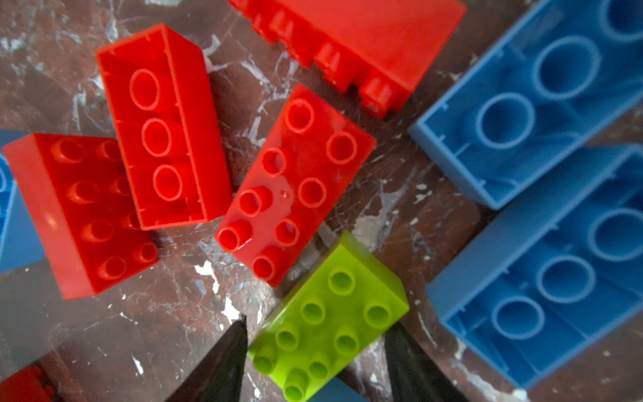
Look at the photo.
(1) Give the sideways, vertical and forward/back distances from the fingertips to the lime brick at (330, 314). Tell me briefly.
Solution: 0.6 cm right, 1.5 cm up and 0.4 cm back in the hand's frame.
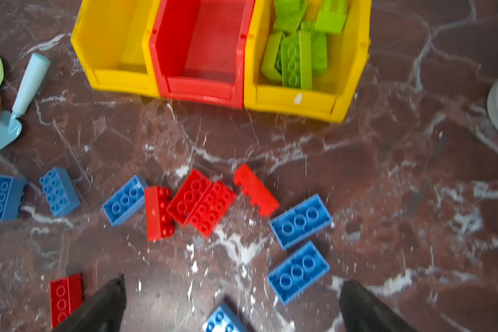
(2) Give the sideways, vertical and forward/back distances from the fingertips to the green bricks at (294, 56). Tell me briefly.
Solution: 7.7 cm right, 7.8 cm up and 23.2 cm forward in the hand's frame.
